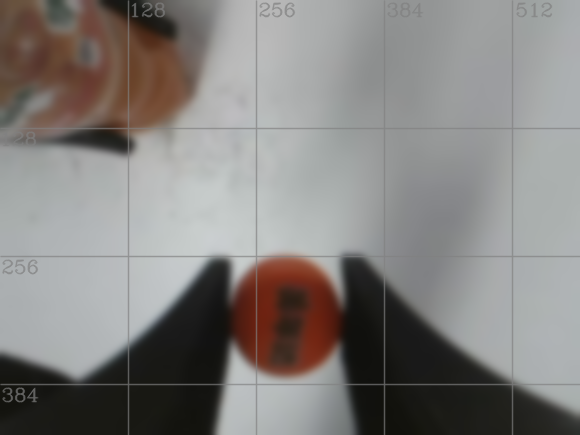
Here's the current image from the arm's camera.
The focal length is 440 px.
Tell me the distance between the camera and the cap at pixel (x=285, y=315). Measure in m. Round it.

about 0.11 m

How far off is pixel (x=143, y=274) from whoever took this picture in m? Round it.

about 0.28 m

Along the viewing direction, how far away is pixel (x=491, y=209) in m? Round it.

about 0.26 m

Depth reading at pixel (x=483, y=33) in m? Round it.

about 0.25 m

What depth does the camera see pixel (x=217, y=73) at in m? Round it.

about 0.26 m

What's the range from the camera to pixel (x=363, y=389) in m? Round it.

about 0.09 m

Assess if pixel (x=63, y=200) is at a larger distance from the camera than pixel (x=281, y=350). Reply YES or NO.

YES

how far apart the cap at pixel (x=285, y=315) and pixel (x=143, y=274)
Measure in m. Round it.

about 0.20 m

